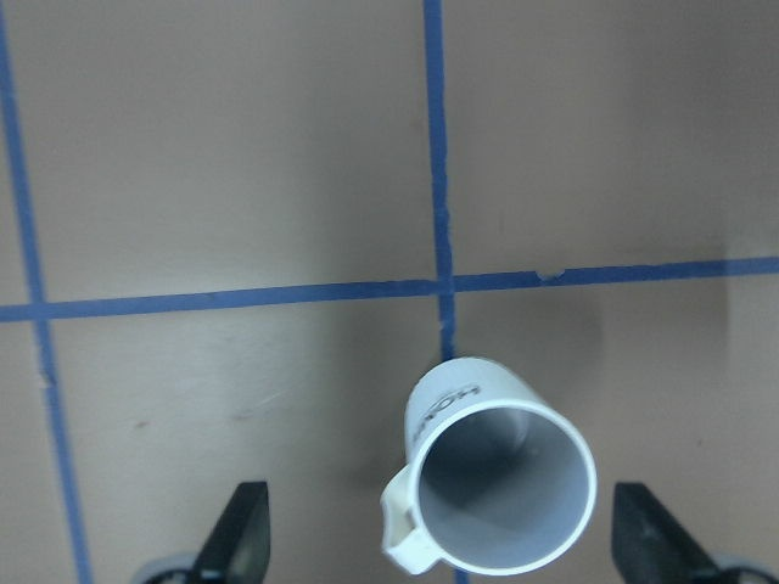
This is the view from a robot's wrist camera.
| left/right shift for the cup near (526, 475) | 0.061 m right |
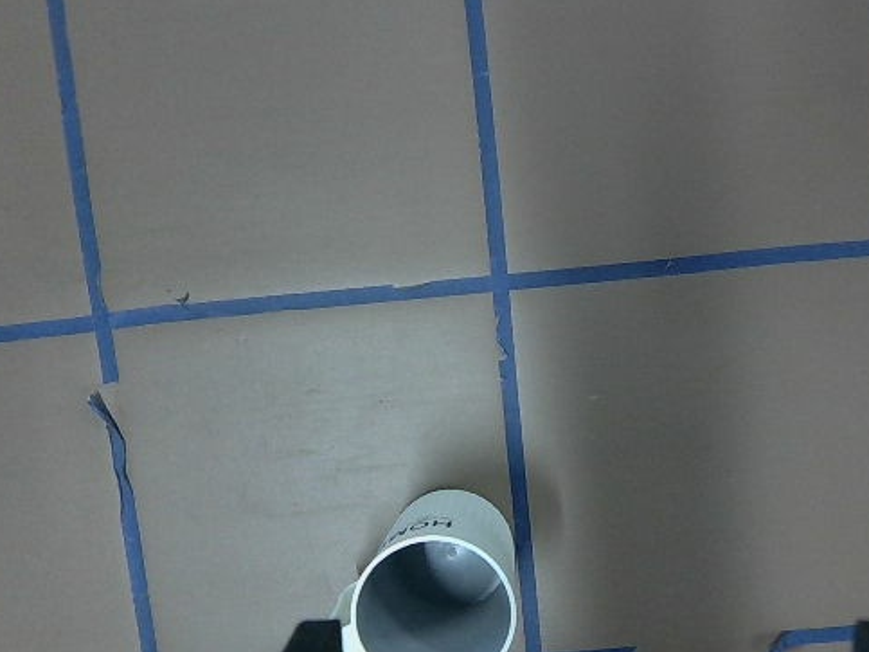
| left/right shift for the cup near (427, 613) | 0.075 m left |
